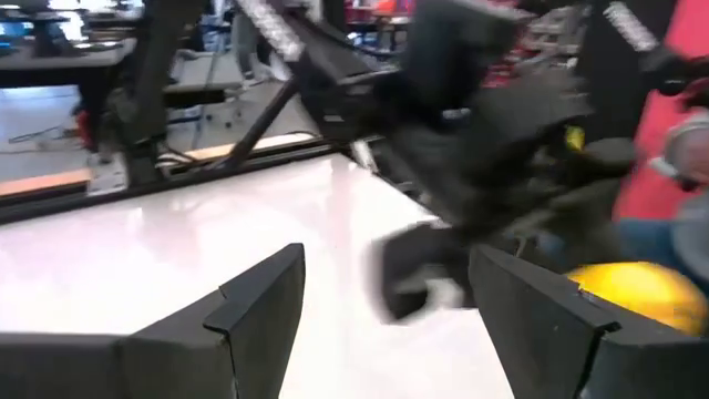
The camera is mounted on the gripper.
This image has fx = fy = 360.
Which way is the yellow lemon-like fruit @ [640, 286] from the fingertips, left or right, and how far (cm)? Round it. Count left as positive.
-13
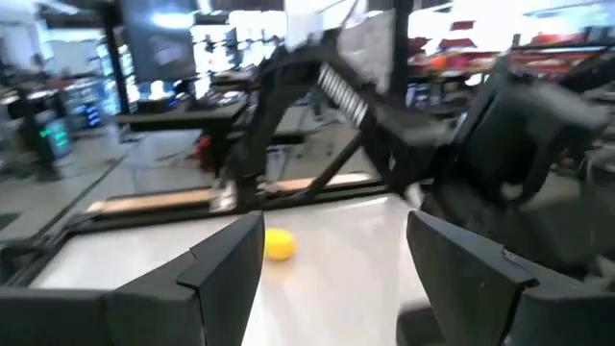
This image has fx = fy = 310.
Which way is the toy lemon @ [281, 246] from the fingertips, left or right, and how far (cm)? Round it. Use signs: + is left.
+6
